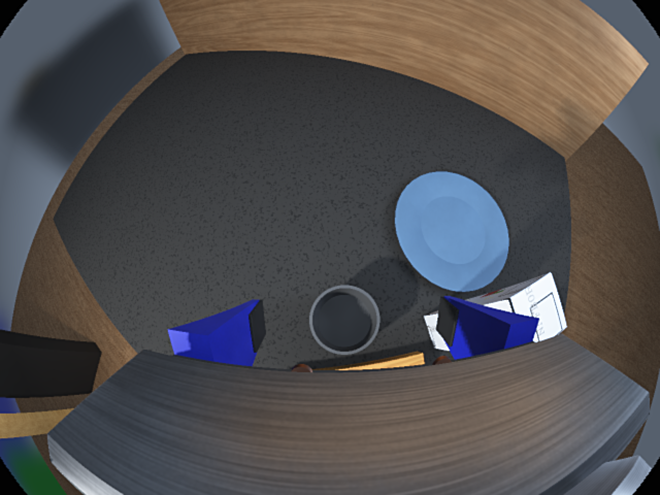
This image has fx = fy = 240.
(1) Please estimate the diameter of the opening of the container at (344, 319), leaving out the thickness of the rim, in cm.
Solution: 8
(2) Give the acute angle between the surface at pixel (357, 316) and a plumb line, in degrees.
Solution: 90
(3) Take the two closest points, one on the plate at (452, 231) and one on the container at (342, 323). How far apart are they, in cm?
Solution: 9
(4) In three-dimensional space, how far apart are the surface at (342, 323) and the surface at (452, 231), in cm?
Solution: 24
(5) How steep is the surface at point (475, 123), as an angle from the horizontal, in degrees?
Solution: 0
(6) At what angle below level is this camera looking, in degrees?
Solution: 71
